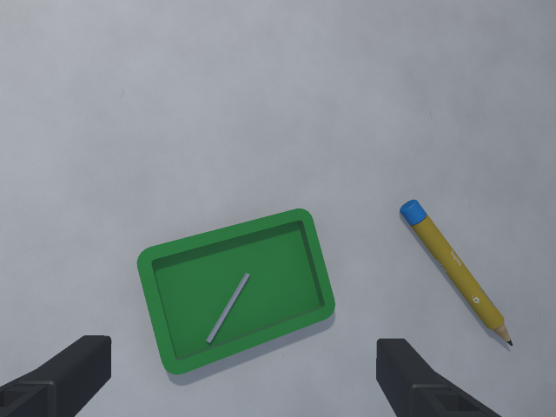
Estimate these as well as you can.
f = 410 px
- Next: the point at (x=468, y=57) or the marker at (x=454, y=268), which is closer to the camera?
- The marker at (x=454, y=268)
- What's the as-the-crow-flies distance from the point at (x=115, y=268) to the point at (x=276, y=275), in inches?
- Approximately 4 inches
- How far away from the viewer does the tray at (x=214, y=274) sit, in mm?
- Approximately 240 millimeters
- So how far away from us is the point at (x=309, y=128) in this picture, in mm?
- Approximately 276 millimeters
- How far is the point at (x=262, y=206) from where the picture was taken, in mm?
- Approximately 258 millimeters
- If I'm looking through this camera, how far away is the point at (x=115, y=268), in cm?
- Approximately 22 centimeters
